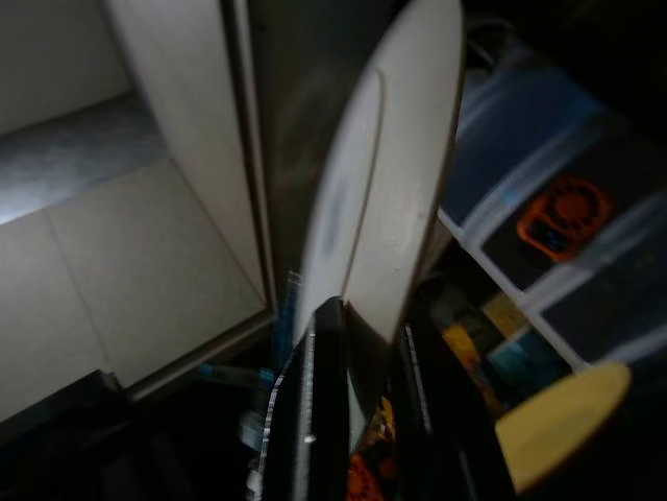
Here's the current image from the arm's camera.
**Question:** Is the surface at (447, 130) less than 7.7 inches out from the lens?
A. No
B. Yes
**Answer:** B

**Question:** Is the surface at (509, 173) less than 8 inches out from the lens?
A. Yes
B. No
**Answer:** B

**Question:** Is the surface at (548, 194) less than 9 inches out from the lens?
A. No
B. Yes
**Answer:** A

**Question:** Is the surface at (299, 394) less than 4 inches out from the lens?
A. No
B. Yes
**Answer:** B

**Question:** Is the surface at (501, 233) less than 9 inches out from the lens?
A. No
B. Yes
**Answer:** A

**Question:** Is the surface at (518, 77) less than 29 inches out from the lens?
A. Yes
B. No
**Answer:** A

